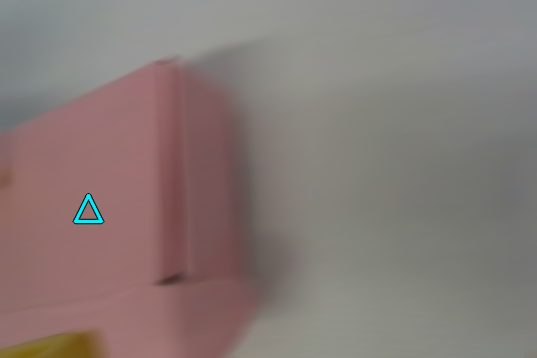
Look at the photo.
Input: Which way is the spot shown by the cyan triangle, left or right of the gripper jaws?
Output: left
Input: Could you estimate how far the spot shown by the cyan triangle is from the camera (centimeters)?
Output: 18.0
